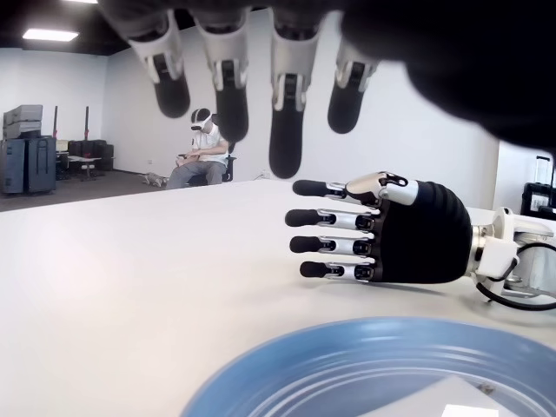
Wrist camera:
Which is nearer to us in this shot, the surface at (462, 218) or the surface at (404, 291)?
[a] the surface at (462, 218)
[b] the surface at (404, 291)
[a]
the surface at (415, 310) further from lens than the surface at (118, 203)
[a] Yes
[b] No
[b]
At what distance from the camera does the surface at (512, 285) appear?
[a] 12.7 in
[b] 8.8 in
[b]
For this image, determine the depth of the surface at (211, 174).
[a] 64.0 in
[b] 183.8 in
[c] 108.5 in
[c]
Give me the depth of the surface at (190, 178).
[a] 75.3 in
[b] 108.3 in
[b]
